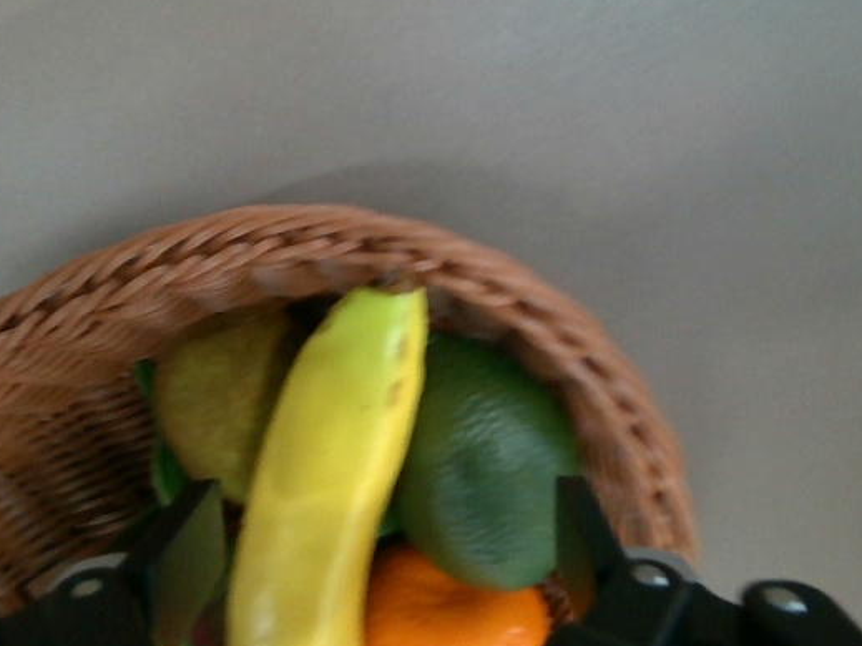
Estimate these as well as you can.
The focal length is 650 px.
How big is the sideways gap from the hand to the banana, and which way?
-> left by 1.3 centimeters
How far forward until the jaws are level with the banana?
-> 0.5 centimeters
how much do we shift the wrist sideways to center the fingers on the wicker basket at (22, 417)
a. right by 14.2 centimeters
b. left by 14.2 centimeters
-> b. left by 14.2 centimeters
